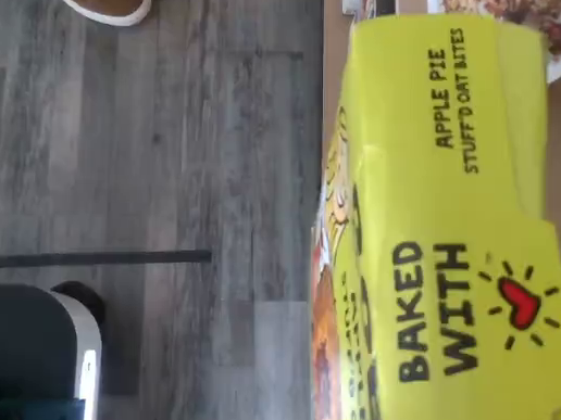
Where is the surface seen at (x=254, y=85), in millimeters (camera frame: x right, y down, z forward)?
(-44, -213, 1116)

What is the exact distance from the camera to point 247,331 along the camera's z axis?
3.361 feet

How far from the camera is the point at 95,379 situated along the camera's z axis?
0.736 m

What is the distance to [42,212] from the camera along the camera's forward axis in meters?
1.066

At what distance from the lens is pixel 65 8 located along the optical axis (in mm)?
1150

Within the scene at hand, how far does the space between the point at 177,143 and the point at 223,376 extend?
1.257 ft

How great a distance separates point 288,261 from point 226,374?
200 millimetres

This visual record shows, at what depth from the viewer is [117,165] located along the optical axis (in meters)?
1.084

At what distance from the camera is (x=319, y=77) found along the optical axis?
112.0cm

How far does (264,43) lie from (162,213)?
1.122 feet

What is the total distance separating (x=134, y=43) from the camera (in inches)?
44.58

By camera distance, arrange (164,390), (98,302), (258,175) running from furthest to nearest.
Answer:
(258,175) → (164,390) → (98,302)

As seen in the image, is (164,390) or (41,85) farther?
(41,85)

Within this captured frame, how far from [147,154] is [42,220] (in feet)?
0.640

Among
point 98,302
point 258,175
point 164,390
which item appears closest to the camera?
point 98,302

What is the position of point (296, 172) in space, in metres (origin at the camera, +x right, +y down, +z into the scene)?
(0.026, -0.063, 1.083)

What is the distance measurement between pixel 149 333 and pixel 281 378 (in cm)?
21.5

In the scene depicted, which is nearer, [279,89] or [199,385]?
[199,385]

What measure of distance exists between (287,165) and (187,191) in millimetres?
170

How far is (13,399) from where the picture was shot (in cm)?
65.9

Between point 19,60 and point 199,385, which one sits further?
point 19,60

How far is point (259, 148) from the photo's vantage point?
109.2 cm

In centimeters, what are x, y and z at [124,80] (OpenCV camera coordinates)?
(-26.4, -21.9, 111.7)
